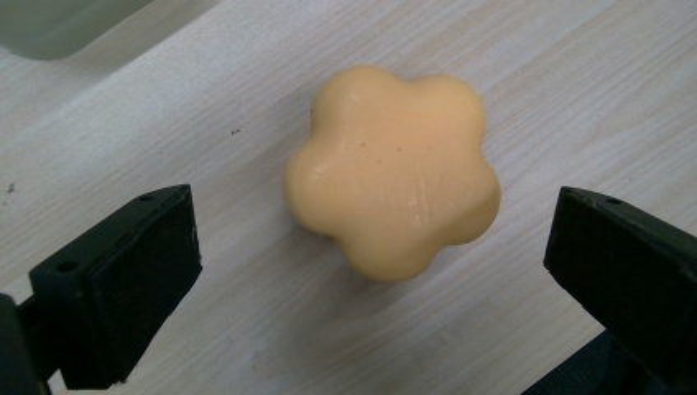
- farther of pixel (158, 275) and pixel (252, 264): Pixel (252, 264).
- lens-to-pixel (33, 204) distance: 12.2 centimeters.
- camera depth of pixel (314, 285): 13.2 centimeters.
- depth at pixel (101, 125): 12.3 centimeters.
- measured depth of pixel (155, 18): 12.4 centimeters.
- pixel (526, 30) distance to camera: 13.6 centimeters.
